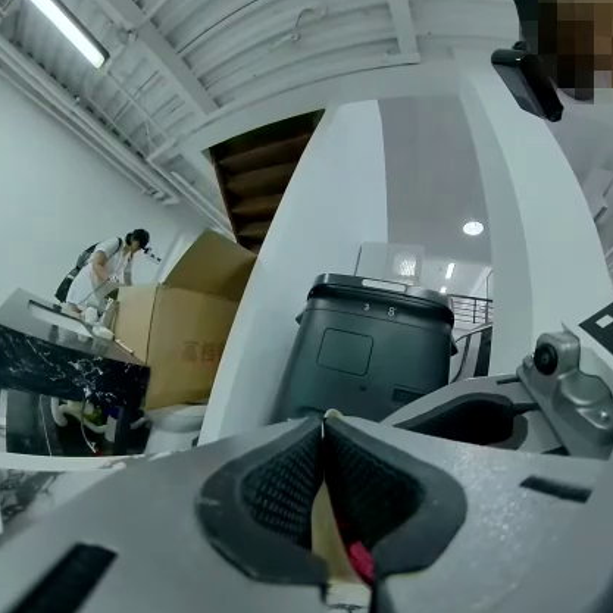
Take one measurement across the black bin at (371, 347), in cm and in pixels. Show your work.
True size ≈ 50.4 cm
Edges: (294, 344), (448, 368)
Apparent size = √((448 - 294)² + (368 - 344)²) = 156 px
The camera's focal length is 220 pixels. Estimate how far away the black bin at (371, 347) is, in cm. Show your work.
Depth = focal length × true size / apparent size = 220 × 50.4 / 156 = 71.1 cm
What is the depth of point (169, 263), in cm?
297.5
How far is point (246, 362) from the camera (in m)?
0.79
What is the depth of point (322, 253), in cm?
127.9
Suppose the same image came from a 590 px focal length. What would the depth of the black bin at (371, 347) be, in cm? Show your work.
Depth = focal length × true size / apparent size = 590 × 50.4 / 156 = 190.6 cm
